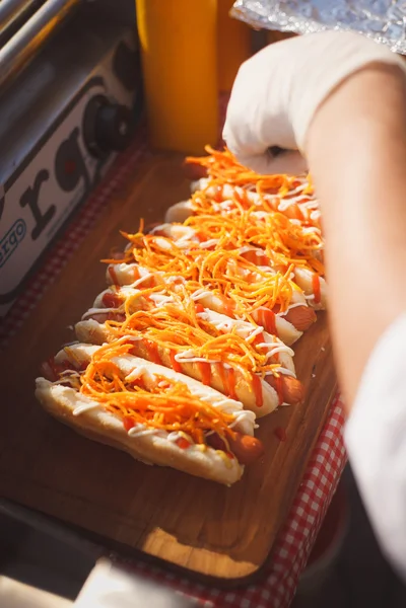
From end to end, how long is the hot dog at (205, 359)?
6.2 in
The hot dog bun at (209, 374) — real length?
6.3 in
